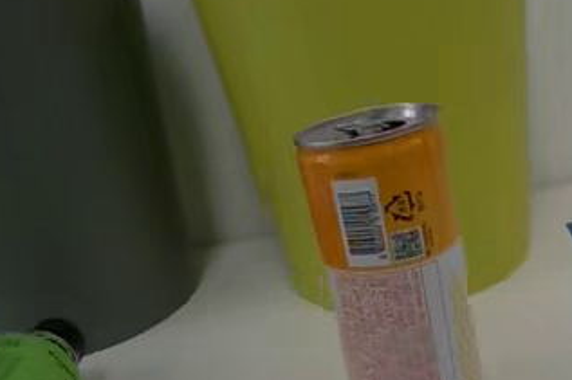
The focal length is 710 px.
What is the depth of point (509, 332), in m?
0.364
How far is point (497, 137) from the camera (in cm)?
38.4
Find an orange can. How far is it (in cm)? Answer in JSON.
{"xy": [379, 200], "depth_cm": 22.7}
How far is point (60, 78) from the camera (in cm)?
37.9
